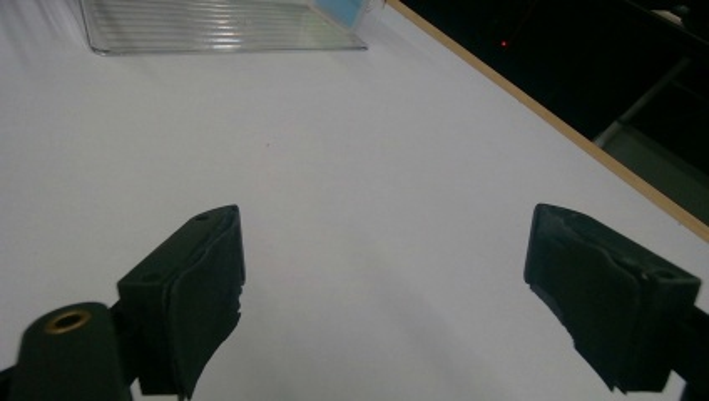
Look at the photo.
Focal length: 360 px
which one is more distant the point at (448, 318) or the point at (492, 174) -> the point at (492, 174)
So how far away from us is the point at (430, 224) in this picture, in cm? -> 23.1 cm
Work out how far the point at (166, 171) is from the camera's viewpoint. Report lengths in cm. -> 19.3 cm
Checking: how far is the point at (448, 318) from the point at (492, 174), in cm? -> 15.1 cm
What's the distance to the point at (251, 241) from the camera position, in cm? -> 18.1 cm
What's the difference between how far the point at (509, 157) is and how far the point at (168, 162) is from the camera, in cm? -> 12.6 cm
